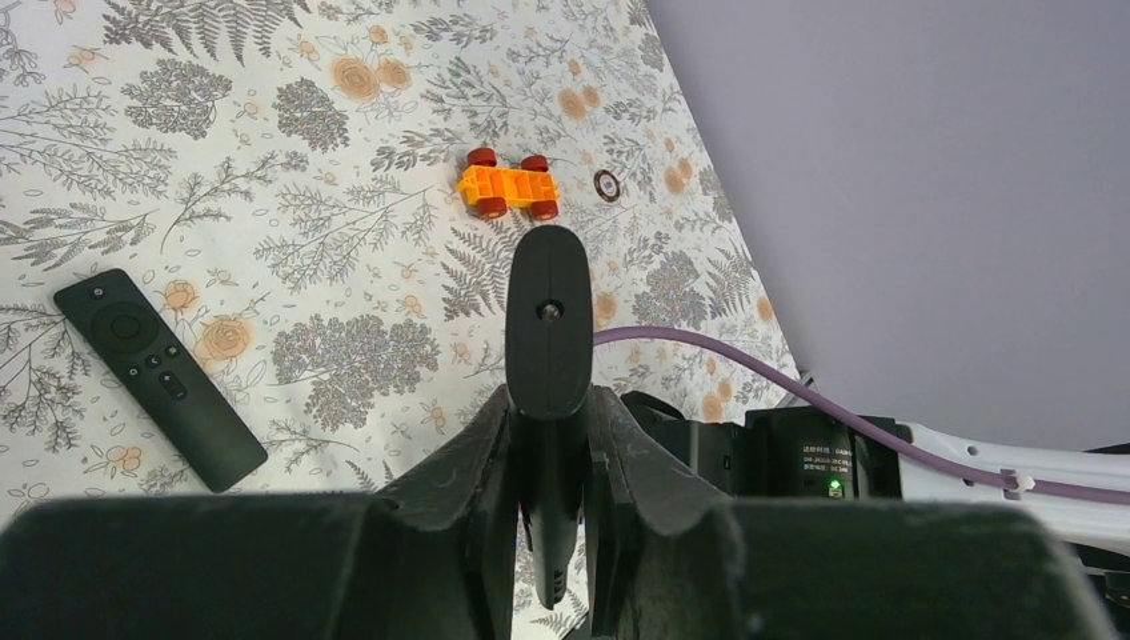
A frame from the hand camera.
longest extent of the remote control (cm): 15
distance camera to the remote control (cm): 34
